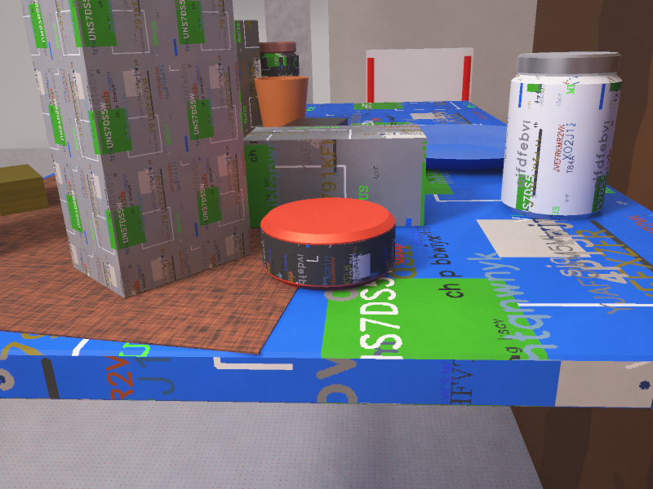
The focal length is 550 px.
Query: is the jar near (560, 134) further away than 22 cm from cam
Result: Yes.
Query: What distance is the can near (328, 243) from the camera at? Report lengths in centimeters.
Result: 31.0 cm.
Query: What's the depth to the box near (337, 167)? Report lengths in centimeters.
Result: 41.6 cm.
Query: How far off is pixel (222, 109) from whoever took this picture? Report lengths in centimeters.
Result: 33.9 cm.
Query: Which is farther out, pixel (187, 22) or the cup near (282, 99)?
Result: The cup near (282, 99).
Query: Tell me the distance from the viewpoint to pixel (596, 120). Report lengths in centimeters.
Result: 40.6 cm.
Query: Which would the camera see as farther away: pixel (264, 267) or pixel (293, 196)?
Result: Pixel (293, 196).
